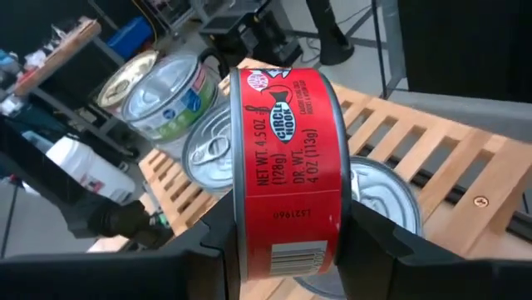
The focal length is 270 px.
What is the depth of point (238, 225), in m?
0.075
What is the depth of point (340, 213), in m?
0.080
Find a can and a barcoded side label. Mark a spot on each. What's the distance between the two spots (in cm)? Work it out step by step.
Can: at (288, 146), depth ~ 7.8 cm
Barcoded side label: at (298, 257), depth ~ 8.4 cm
Gap in the image plane ~ 3.5 cm
Depth gap = 8.4 - 7.8 = 0.6 cm
Straight-line distance = sqrt(gap in the image plane**2 + depth gap**2) = sqrt(3.5**2 + 0.6**2) = 3.6 cm
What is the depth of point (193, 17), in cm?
352.7
